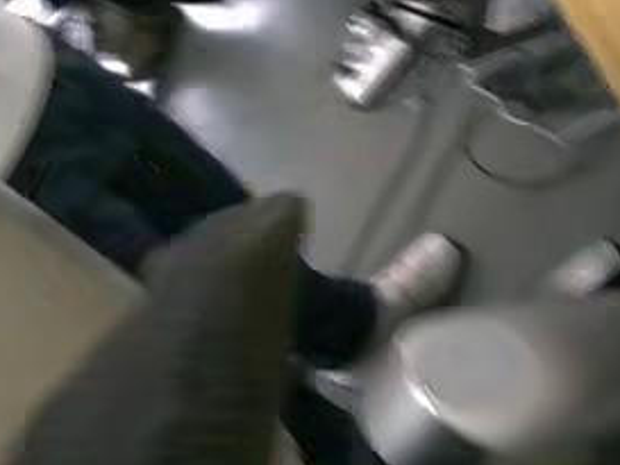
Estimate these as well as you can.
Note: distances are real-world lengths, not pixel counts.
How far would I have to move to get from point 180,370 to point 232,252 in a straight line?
Straight line: 19 mm.

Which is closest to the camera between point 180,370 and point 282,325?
Closer: point 180,370

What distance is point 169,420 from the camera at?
The depth is 71 mm.

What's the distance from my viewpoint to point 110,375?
It's about 78 mm away.

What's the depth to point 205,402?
Looks like 77 mm.

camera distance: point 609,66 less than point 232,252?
No

